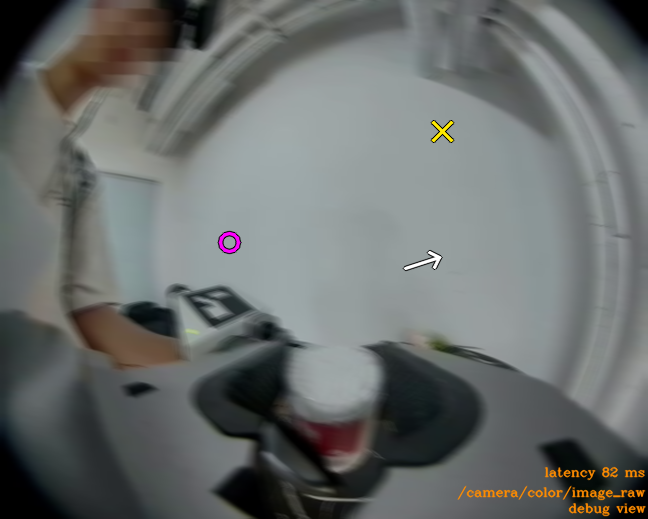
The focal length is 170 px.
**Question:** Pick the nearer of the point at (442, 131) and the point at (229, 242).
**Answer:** the point at (442, 131)

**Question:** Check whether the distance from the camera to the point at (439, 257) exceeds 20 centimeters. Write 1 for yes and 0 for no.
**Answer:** 1

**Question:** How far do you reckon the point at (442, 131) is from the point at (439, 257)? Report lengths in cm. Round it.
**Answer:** 57 centimeters

